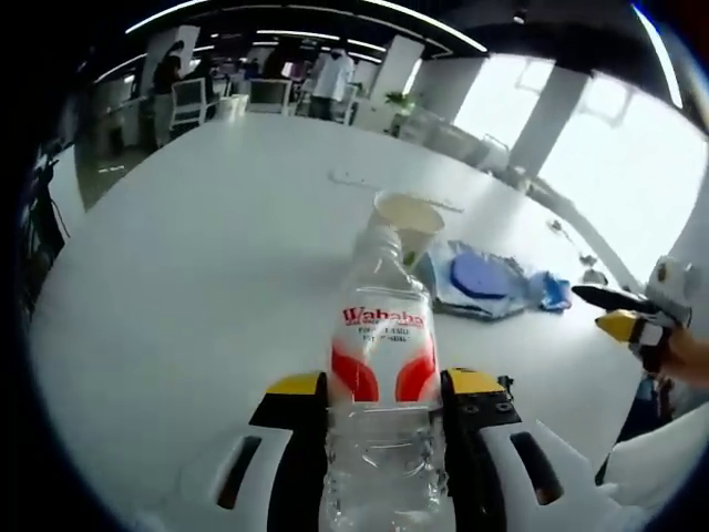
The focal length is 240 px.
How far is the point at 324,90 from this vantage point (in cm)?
192.6

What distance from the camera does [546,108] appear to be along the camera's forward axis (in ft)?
5.677

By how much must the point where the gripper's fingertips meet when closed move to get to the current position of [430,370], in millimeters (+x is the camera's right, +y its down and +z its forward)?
(25, -9, -33)

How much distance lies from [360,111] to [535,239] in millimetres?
2755

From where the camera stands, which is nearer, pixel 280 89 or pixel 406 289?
pixel 406 289

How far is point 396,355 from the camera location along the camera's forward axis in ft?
0.303

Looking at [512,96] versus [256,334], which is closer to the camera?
[256,334]

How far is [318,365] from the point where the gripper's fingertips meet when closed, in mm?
62

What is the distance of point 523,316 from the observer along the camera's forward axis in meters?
0.297

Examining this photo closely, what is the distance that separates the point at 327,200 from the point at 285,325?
21.8cm

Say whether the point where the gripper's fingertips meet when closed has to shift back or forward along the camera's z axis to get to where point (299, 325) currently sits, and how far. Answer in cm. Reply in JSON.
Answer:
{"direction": "forward", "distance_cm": 5.9}

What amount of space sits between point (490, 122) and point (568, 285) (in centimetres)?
367.3

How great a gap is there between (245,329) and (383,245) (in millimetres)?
127

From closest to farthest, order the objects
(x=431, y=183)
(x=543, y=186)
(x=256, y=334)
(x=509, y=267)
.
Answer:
1. (x=256, y=334)
2. (x=509, y=267)
3. (x=431, y=183)
4. (x=543, y=186)

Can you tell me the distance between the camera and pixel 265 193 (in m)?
0.299

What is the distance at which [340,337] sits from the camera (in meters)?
0.100

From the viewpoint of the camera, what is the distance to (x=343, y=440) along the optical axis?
7.4 cm

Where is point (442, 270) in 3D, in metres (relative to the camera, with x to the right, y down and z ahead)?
(0.080, -0.003, 0.283)

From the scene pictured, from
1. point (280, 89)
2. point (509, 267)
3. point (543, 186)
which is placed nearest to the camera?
point (509, 267)

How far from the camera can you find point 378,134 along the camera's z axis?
2.732ft

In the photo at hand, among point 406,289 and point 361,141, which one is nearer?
point 406,289

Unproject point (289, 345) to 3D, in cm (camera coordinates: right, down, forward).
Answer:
(-6.9, 5.6, 16.9)

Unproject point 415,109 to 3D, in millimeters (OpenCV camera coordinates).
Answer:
(503, -2161, 2514)

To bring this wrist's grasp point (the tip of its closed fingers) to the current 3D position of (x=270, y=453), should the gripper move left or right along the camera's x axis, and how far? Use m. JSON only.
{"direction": "left", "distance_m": 0.027}

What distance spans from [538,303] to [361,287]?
1.141ft

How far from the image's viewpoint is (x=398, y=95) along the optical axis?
268.4 centimetres

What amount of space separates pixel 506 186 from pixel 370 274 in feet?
4.117
